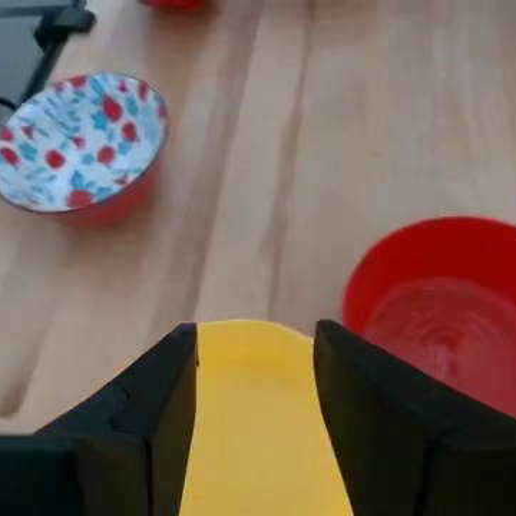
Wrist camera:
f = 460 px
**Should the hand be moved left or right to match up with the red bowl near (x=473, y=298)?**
Right.

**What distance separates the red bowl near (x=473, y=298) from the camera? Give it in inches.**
Approx. 9.9 inches.

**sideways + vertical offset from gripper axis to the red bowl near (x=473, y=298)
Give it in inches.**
5.3 inches right / 2.0 inches down.

